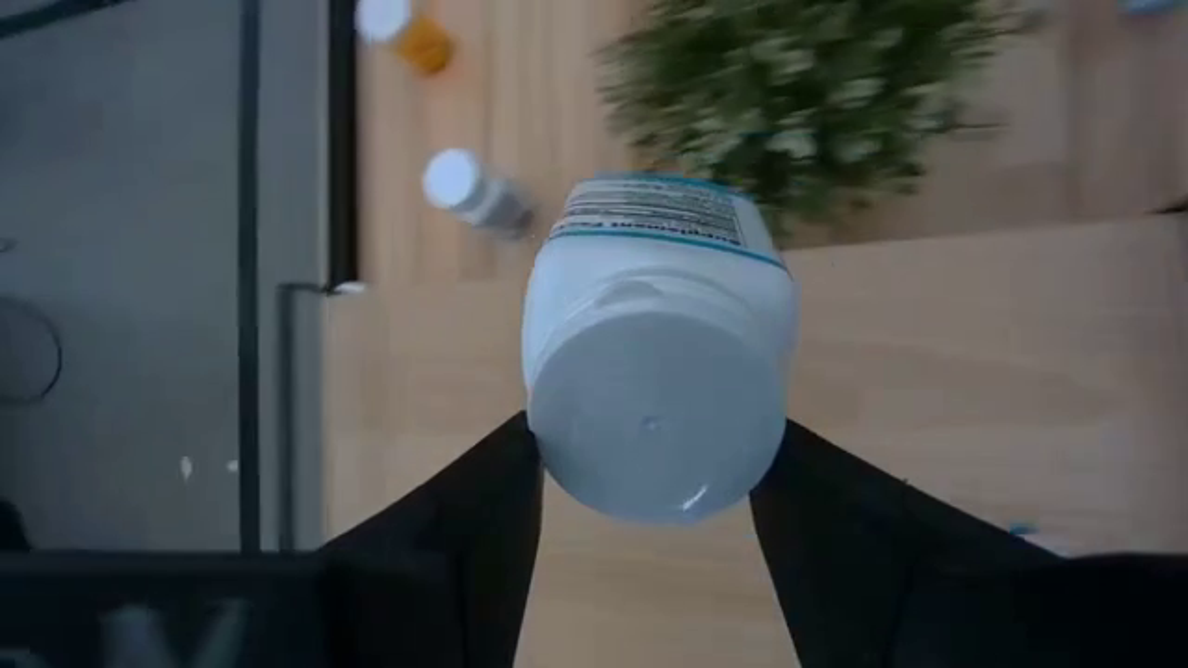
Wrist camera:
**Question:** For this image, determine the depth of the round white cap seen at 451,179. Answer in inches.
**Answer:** 15.7in

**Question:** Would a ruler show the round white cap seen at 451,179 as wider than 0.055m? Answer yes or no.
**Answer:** No

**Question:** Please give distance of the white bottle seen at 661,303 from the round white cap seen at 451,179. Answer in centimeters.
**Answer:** 34.2cm

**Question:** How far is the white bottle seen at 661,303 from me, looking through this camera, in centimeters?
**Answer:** 9.1cm

